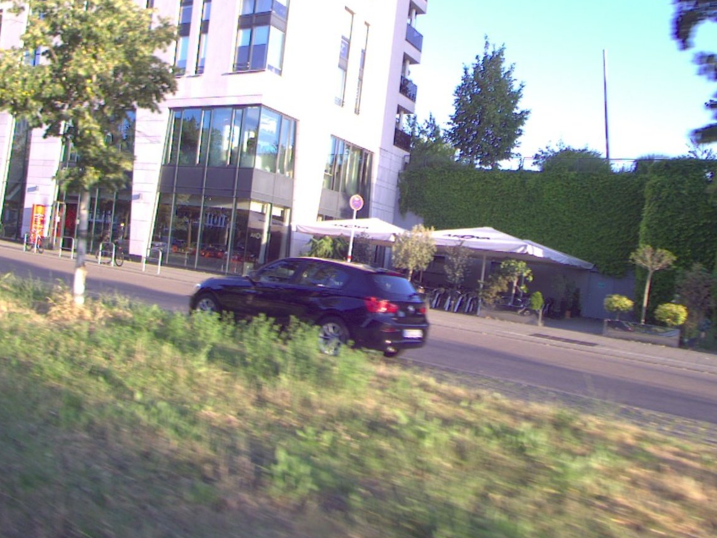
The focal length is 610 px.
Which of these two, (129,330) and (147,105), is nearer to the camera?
(129,330)

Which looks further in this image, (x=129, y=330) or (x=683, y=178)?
(x=683, y=178)

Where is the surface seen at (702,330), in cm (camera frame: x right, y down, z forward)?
(1083, 187, 1907)

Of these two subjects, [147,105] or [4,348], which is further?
[147,105]

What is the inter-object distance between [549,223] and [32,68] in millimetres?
25617

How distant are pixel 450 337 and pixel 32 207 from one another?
27421 mm

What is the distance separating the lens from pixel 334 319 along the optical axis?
875 cm

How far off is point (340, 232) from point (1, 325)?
17.0 meters

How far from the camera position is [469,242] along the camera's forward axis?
21319 millimetres

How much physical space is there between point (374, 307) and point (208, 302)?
10.8 feet

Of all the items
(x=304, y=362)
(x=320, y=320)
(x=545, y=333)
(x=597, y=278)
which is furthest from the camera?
(x=597, y=278)

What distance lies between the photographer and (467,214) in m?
32.4

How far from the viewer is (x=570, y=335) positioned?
17.2 metres

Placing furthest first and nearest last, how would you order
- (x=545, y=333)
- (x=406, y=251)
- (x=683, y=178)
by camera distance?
1. (x=683, y=178)
2. (x=406, y=251)
3. (x=545, y=333)

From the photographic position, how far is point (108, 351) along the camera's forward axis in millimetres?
7041

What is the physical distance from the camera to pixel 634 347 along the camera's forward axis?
52.4ft

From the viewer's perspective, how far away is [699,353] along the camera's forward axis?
52.7 ft

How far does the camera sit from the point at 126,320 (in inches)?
354

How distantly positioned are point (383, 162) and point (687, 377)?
23517 millimetres

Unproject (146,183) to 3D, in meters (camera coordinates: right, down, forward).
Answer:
(-9.79, -3.80, 28.42)

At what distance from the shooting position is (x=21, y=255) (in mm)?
26115

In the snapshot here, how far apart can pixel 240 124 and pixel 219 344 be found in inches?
742

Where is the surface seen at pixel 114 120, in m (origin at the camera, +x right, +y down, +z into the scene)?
(-3.94, -2.30, 9.97)
